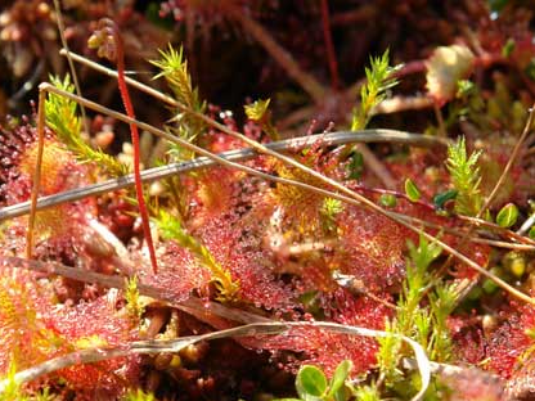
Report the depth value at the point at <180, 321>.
6.3 inches.

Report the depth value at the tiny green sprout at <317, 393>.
5.6 inches.

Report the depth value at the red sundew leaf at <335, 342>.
5.8 inches.

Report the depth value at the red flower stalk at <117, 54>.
6.0 inches.

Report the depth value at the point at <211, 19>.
7.8 inches.

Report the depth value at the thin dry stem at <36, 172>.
6.1 inches.

